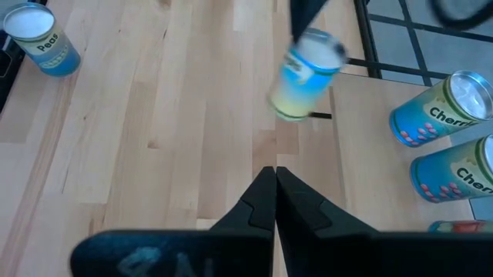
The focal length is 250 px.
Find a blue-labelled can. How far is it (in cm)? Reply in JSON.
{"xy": [31, 27], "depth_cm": 36.9}
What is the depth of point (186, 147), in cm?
45.1
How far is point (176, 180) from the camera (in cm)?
42.7
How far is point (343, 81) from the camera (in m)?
0.389
